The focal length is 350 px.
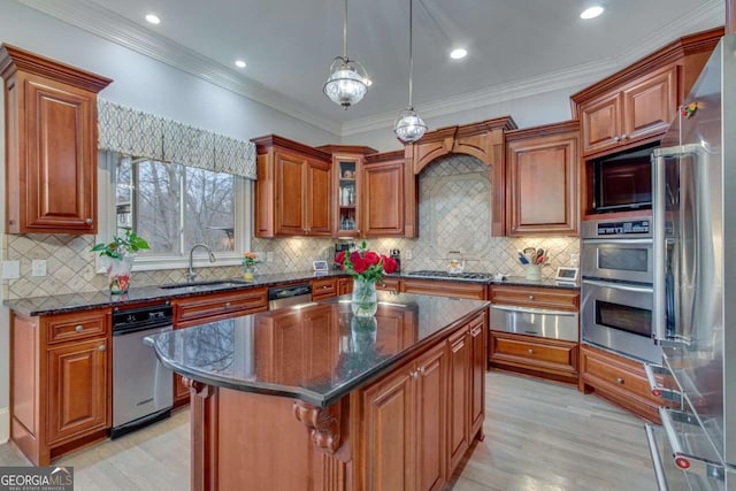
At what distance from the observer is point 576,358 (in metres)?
3.37

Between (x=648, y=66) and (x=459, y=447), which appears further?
(x=648, y=66)

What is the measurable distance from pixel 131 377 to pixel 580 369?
148 inches

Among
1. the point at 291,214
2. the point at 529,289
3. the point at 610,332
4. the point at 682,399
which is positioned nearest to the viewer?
the point at 682,399

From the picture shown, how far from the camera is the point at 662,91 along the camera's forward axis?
2611 mm

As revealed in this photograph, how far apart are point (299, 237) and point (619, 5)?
3954 millimetres

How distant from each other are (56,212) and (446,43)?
3476 mm

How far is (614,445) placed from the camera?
7.96 feet

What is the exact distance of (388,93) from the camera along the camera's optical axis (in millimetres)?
4512

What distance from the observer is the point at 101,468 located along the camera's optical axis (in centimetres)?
217

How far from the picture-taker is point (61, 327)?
222 centimetres

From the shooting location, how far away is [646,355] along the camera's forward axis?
2.70 metres

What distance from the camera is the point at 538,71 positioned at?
3936mm

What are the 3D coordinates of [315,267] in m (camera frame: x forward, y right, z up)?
(4.91, -0.72, -0.30)

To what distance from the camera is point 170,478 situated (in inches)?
81.7

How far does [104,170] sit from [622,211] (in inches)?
171

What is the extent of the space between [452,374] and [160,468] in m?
1.87

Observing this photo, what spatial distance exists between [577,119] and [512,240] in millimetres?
1451

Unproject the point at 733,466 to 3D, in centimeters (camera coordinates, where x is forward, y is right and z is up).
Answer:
(81, 84, -51)

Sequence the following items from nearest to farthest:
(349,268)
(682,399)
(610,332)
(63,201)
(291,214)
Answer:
(682,399) → (349,268) → (63,201) → (610,332) → (291,214)

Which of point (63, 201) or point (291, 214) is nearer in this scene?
point (63, 201)

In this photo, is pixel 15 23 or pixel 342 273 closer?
pixel 15 23

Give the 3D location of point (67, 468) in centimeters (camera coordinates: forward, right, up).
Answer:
(217, -184, -137)
